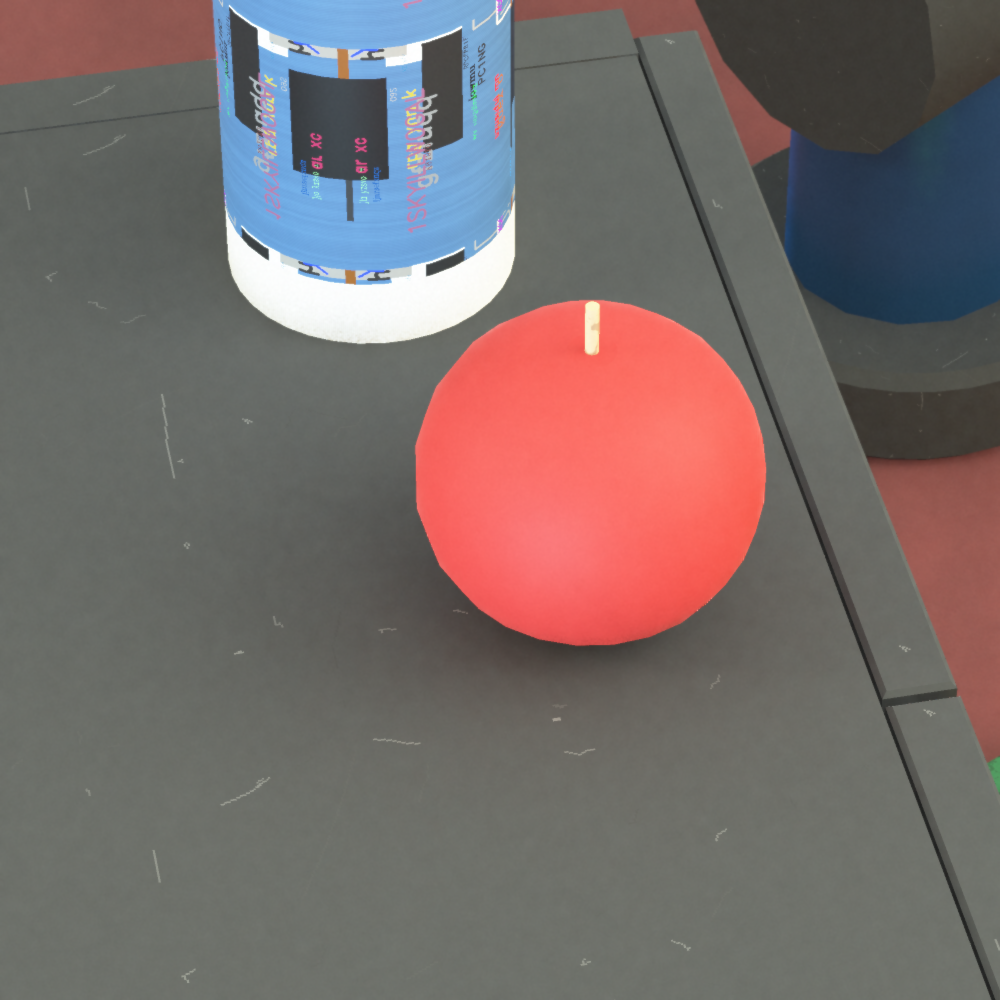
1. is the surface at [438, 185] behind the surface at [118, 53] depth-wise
No.
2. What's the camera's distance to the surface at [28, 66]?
About 1449 millimetres from the camera.
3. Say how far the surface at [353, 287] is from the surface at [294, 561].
About 65 millimetres apart.
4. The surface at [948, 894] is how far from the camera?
Roughly 731 millimetres from the viewpoint.
